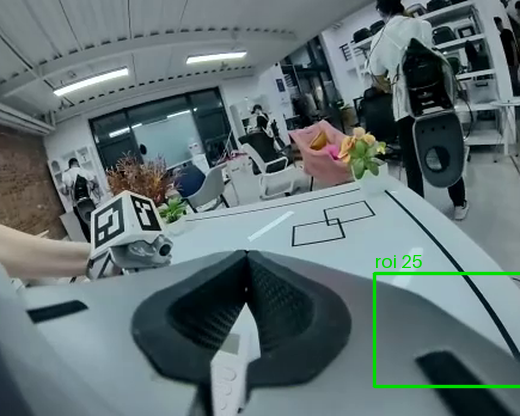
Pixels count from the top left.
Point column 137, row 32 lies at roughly 141 cm from the camera.
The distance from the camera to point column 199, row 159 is 413 cm.
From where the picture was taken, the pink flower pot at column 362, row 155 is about 36 cm away.
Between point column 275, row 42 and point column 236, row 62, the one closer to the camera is point column 275, row 42.
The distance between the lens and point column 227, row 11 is 164 cm.
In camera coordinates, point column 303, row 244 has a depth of 36 cm.
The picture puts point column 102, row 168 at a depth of 319 cm.
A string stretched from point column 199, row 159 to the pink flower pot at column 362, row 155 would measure 427 cm.
